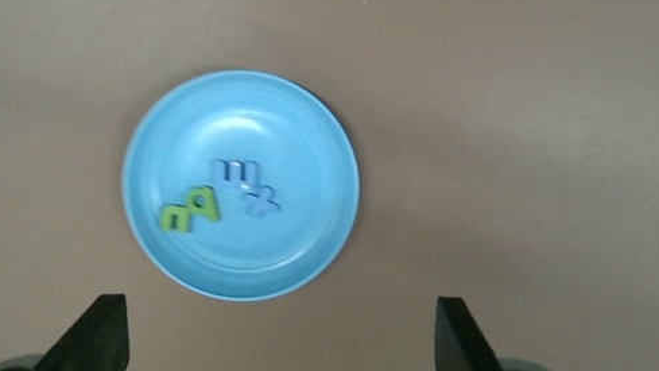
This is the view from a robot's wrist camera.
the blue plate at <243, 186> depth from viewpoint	0.461 metres.
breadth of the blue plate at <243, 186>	0.201 metres.
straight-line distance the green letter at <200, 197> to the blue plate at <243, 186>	0.041 metres.
